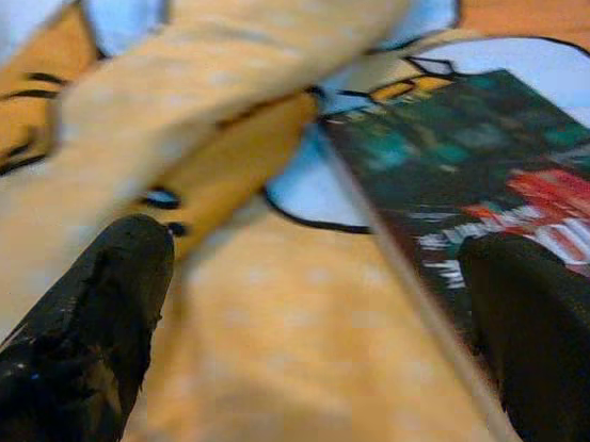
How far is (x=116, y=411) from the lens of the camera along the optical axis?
71 mm

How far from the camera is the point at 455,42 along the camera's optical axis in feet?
1.086

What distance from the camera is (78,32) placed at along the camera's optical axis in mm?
270

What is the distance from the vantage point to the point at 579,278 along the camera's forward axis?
0.074 meters

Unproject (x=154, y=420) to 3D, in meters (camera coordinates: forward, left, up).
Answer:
(0.177, 0.057, -0.081)

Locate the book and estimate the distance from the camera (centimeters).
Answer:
(475, 156), 23.6 centimeters

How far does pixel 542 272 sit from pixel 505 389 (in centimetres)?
2.6

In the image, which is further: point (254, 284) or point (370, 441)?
point (254, 284)

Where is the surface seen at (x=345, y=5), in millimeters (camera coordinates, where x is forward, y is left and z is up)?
(273, -32, 139)

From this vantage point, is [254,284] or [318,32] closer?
[254,284]

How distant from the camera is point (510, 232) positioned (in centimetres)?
19.9

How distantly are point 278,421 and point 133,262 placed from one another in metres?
0.107

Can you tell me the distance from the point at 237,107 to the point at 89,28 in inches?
5.40

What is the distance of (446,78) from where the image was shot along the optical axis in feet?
0.964

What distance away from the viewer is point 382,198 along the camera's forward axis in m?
0.220

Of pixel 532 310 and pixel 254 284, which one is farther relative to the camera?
pixel 254 284

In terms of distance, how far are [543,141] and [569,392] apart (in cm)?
21.2

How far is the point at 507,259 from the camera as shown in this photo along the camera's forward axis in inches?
3.29
